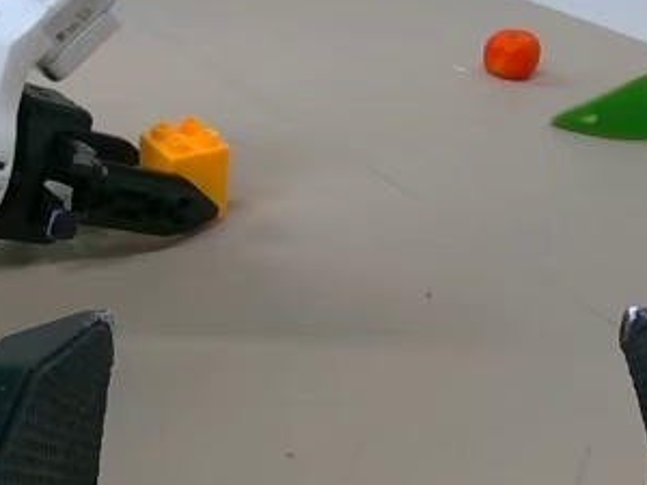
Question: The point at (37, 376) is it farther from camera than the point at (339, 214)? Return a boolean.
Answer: False

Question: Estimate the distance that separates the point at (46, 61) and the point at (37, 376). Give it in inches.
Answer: Straight line: 10.7 in.

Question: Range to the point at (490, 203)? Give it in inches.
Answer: Approximately 17.9 in.

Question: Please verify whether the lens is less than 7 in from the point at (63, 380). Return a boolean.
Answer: True

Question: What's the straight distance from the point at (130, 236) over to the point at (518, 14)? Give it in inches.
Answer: About 21.2 in.

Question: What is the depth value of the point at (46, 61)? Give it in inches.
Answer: Roughly 12.7 in.

